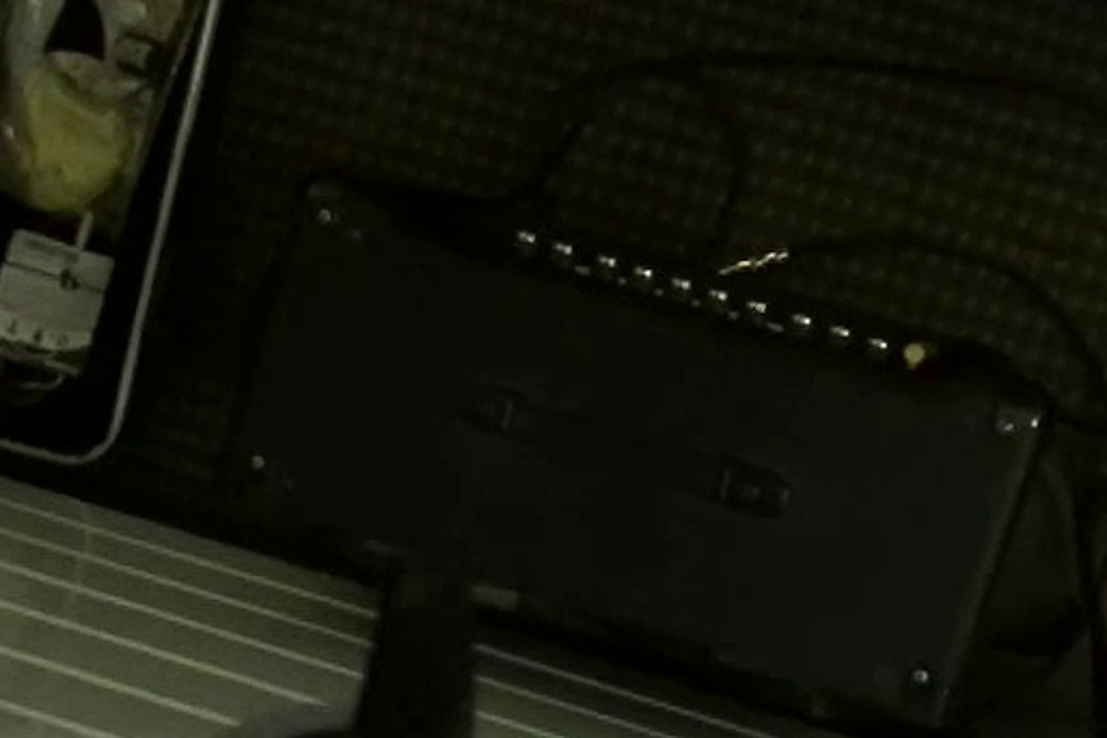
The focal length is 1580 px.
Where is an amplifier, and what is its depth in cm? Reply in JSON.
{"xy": [708, 467], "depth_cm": 97.2}
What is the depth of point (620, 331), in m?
0.969
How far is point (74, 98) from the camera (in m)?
1.254
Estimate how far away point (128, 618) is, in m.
1.006
